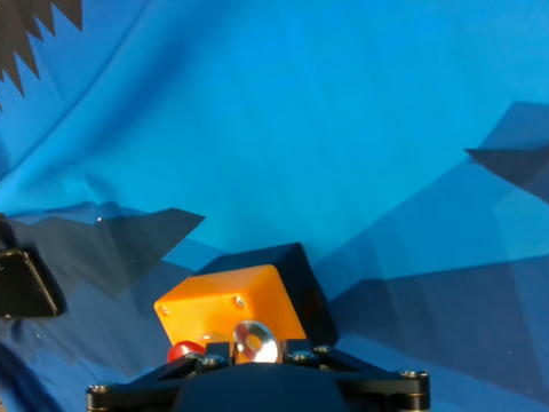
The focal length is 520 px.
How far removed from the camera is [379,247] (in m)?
0.29

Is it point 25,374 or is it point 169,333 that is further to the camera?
point 25,374

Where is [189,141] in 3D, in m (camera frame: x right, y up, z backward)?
(-0.056, 0.043, -0.340)

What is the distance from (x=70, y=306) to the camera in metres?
0.51

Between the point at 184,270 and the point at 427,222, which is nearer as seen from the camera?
the point at 427,222

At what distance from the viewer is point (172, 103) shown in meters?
0.33

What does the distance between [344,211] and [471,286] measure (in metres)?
0.08

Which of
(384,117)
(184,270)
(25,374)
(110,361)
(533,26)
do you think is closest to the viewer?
(533,26)

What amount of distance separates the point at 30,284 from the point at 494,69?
0.47 m

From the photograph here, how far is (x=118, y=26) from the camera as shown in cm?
33.5

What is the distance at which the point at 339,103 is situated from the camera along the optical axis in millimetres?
274

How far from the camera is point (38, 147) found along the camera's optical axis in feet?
1.29

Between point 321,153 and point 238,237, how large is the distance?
0.310ft

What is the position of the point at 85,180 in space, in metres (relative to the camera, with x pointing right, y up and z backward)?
(-0.149, 0.020, -0.404)

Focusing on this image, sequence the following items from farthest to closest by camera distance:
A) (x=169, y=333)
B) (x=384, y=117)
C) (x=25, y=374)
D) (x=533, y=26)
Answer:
(x=25, y=374), (x=169, y=333), (x=384, y=117), (x=533, y=26)

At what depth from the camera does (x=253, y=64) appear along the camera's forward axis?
11.48 inches

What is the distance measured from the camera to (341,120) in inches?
10.89

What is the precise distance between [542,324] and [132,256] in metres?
0.30

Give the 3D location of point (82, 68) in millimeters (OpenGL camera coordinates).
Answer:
(-137, 98, -369)

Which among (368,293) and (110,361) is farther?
(110,361)

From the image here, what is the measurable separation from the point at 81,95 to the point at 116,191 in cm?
7.5

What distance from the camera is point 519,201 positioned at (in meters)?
0.24

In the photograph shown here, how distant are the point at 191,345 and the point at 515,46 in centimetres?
21.9
